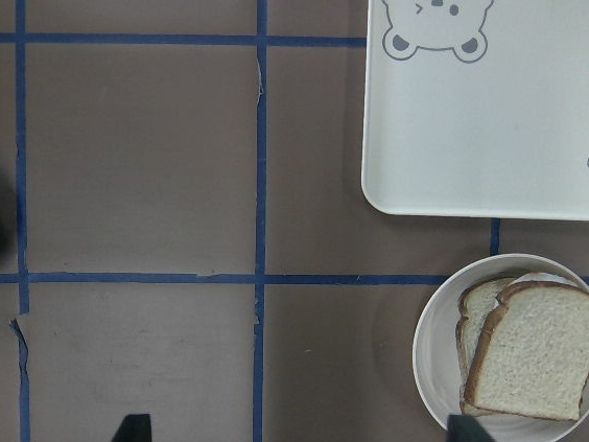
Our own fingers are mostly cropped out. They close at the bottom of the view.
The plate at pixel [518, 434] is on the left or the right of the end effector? right
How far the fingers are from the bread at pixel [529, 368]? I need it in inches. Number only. 15.7
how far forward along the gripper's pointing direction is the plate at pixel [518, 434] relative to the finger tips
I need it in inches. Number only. 12.6
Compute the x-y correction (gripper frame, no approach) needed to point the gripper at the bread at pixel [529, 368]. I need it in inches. 9.8 to the right / 3.5 down
